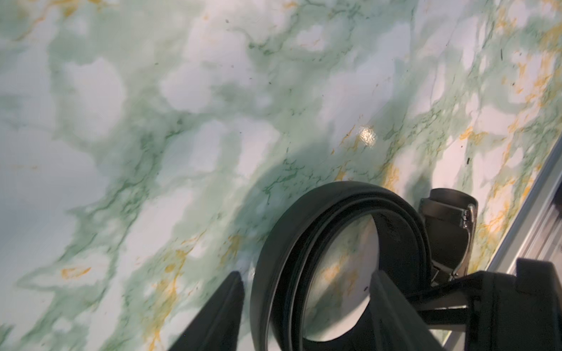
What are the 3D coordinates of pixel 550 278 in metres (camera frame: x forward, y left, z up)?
(0.110, -0.131, -0.047)

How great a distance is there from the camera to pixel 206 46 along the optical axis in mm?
137

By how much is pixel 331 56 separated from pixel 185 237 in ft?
0.485

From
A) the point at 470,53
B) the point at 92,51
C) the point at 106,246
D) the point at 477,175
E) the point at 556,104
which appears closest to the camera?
the point at 92,51

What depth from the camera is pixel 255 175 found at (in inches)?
6.39

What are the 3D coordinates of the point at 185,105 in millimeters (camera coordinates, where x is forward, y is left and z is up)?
(141, 55, 39)

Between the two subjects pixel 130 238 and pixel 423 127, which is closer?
pixel 130 238

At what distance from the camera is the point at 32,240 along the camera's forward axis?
0.446 ft

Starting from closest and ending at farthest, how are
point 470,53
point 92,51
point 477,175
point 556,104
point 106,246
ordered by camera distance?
point 92,51 < point 106,246 < point 470,53 < point 477,175 < point 556,104

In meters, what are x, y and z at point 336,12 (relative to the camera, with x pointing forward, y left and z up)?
(0.154, -0.039, 0.107)

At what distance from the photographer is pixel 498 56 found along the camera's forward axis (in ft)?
0.682

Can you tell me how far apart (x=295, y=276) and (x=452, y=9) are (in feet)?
0.772

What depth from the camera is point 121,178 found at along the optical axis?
5.54 inches

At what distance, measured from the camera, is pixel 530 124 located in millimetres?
242

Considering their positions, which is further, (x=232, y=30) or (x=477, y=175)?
(x=477, y=175)

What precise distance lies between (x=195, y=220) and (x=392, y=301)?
119mm

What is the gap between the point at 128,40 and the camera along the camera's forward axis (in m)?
0.126

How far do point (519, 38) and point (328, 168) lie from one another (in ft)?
0.808

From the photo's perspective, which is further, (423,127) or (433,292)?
(423,127)

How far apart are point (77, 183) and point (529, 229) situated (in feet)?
1.445

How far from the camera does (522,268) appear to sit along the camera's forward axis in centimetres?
12.0

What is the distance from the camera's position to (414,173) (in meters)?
0.204

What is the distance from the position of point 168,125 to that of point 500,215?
0.340m
